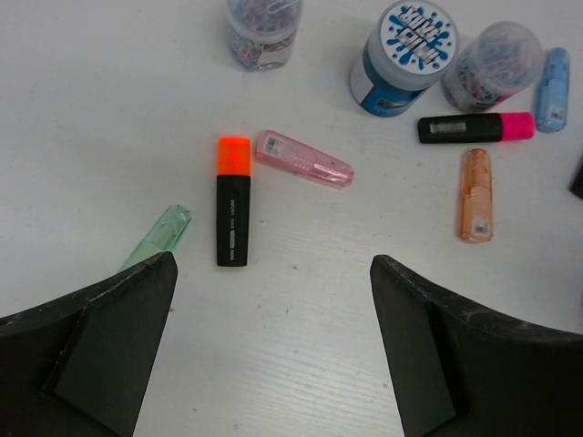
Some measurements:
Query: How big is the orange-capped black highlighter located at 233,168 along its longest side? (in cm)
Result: 10.3 cm
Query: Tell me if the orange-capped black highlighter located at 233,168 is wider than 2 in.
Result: no
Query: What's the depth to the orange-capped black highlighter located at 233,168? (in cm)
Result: 28.6 cm
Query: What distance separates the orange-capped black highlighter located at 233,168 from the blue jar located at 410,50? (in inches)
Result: 6.2 in
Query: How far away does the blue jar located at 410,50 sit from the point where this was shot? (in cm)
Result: 25.7 cm
